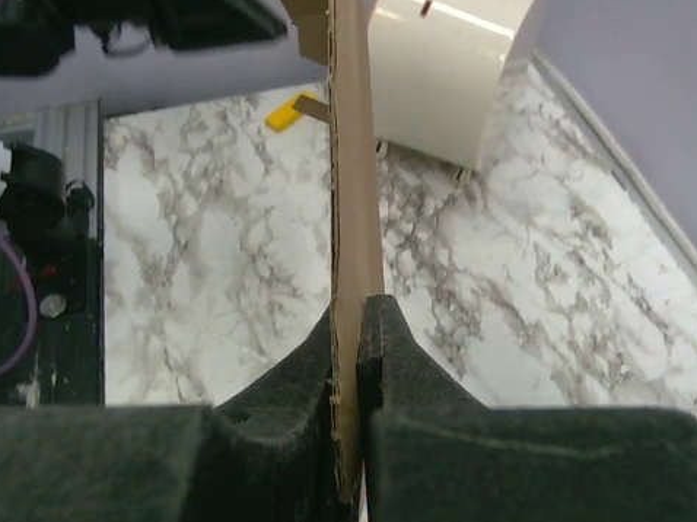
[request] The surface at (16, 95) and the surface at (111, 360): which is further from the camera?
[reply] The surface at (16, 95).
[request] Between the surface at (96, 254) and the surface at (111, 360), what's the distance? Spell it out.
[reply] Six inches.
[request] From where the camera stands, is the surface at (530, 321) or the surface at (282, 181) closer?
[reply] The surface at (530, 321).
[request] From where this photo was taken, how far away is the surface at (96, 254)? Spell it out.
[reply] Twenty-nine inches.
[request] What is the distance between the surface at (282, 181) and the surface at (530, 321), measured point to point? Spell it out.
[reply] Fifteen inches.
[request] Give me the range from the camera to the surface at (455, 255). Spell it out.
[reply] Twenty-nine inches.
